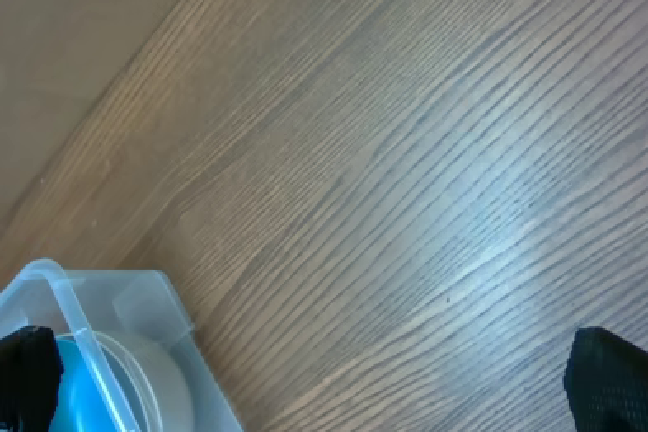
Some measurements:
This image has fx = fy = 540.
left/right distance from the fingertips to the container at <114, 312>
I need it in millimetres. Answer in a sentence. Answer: The side-to-side move that centers the gripper on the container at <114, 312> is 177mm to the left.
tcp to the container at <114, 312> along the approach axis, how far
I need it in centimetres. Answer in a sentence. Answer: Projected onto the approach axis, the distance from the fingertips to the container at <114, 312> comes to 31.5cm.
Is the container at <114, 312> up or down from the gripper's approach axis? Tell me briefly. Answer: It's down.
